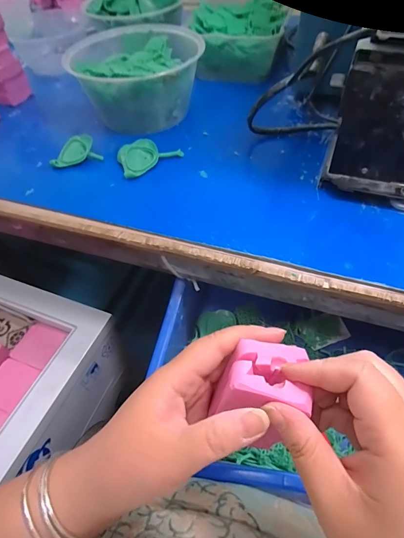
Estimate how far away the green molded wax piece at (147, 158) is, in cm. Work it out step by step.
Endpoints: (124, 177), (181, 150)
True span ≈ 7.2 cm
Apparent span = √((181 − 124)² + (177 − 150)²) = 63 px
Focal length ≈ 340 px
Depth = focal length × true span ÷ apparent span = 340 × 7.2 ÷ 63 = 38.9 cm
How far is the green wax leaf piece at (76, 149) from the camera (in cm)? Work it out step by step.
Endpoints: (51, 165), (102, 155)
True span ≈ 6.2 cm
Apparent span = √((102 − 51)² + (165 − 155)²) = 52 px
Depth = focal length × true span ÷ apparent span = 340 × 6.2 ÷ 52 = 40.5 cm
